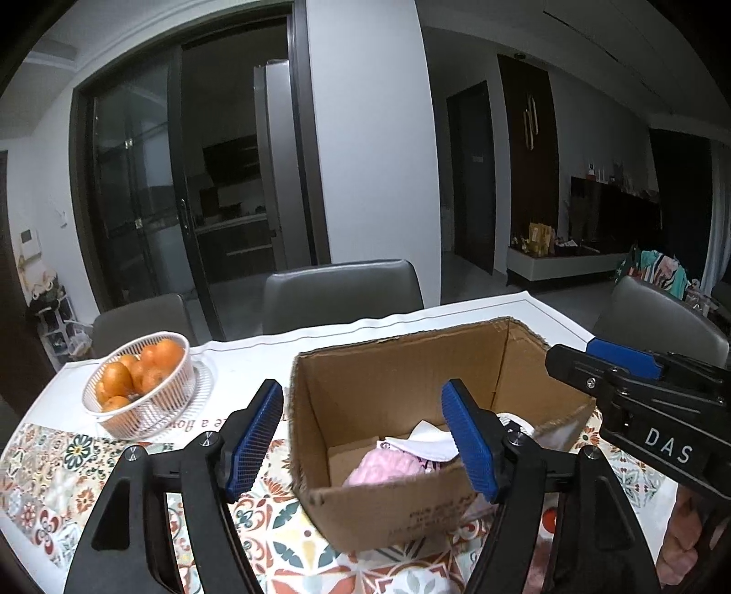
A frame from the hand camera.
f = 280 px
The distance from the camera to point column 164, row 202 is 1.162 m.
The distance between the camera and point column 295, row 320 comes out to 0.620 m.
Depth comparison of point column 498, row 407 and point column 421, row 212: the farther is point column 421, row 212.
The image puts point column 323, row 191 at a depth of 1.216 m.
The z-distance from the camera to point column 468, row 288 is 2.458 m.
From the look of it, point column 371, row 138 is 1.128 m from the camera.
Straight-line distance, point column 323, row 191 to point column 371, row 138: 0.344 m.
